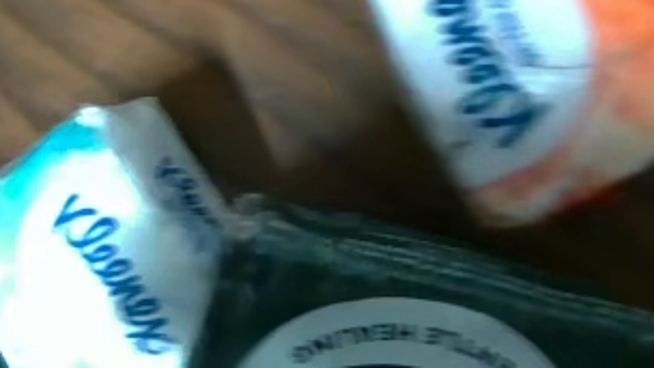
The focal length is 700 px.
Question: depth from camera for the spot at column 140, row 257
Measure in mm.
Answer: 114

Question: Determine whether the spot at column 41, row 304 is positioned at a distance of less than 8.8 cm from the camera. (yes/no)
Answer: No

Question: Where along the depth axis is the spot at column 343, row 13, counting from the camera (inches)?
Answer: 5.1

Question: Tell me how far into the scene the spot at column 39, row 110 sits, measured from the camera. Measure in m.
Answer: 0.152

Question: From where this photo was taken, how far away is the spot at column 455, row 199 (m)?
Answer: 0.124

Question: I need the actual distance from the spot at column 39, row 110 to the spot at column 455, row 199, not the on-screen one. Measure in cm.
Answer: 9.2

